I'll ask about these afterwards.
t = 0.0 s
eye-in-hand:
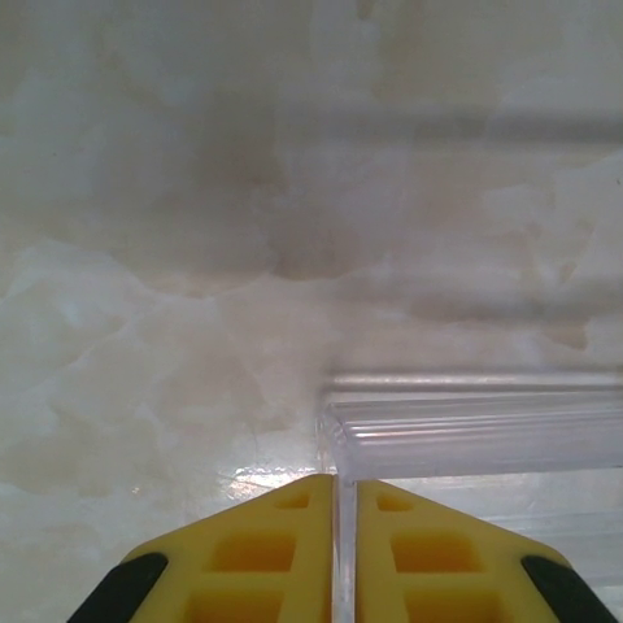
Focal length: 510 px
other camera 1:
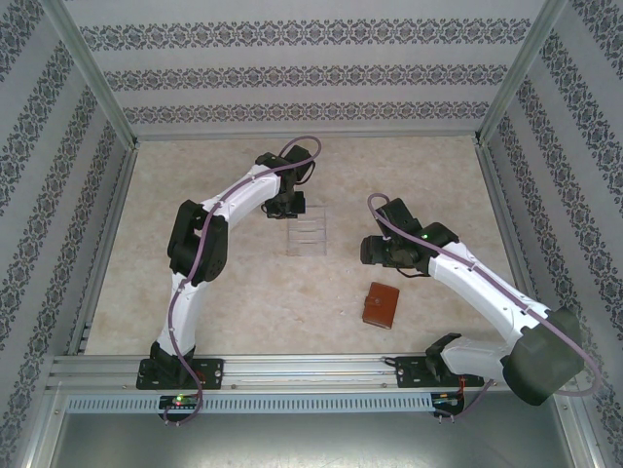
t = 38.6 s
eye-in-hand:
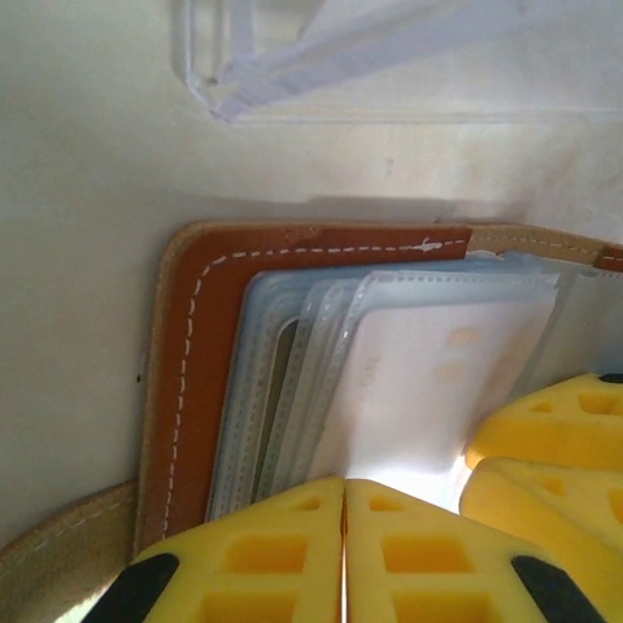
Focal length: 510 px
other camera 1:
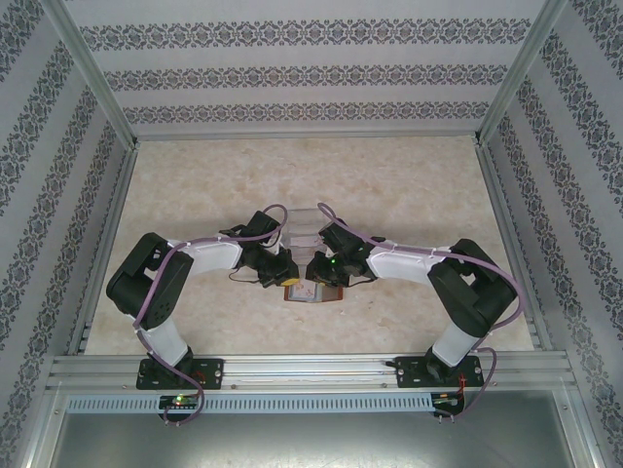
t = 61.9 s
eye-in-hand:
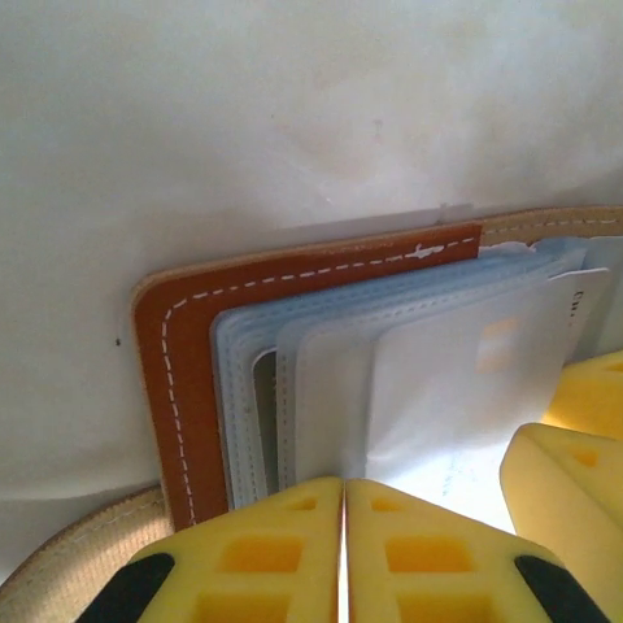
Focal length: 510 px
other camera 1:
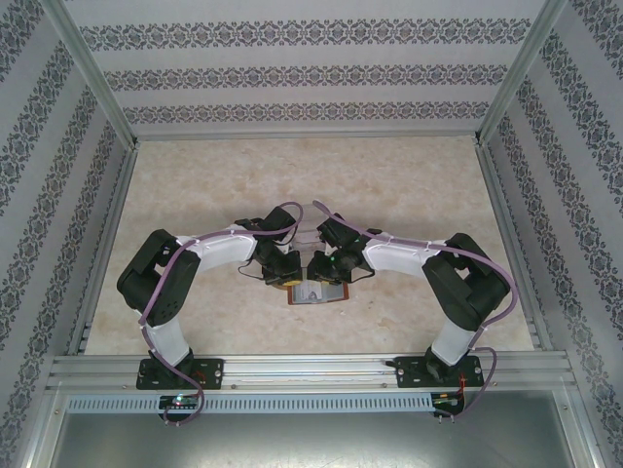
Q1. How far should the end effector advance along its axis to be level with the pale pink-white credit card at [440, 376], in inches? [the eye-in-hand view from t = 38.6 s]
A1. 0.5in in the pointing direction.

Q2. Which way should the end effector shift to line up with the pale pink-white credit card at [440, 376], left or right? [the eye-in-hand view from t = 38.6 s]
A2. Right!

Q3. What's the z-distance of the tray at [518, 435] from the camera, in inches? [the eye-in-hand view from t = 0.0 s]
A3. 5.8in or so.

